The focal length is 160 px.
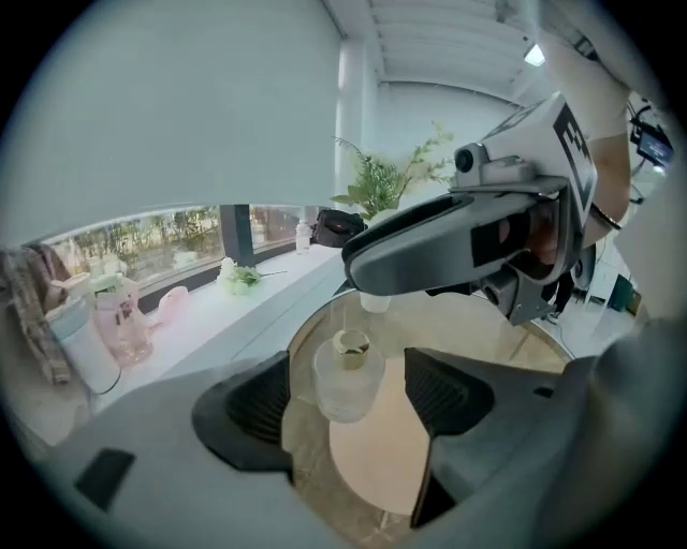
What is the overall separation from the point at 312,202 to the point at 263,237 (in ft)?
1.29

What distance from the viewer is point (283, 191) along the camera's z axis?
0.76m

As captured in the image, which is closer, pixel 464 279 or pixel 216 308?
pixel 464 279

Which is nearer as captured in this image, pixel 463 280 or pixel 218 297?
pixel 463 280

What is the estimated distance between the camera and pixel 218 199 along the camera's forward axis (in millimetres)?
463

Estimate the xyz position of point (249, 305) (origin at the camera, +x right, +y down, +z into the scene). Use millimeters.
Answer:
(-298, 102, 449)

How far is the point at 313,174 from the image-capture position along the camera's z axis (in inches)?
37.80

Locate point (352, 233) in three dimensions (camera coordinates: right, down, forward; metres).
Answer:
(0.040, -0.263, 1.073)

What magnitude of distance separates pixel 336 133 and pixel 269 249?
1106 millimetres

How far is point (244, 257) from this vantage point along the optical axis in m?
0.64

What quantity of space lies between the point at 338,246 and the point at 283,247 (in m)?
0.36

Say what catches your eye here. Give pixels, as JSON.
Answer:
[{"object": "container", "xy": [346, 376]}]

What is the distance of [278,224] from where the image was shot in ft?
3.18

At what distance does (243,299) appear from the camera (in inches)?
18.48

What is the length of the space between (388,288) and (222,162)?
708 mm

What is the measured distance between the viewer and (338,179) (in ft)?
4.09

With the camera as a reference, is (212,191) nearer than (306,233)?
Yes

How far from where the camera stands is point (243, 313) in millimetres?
409
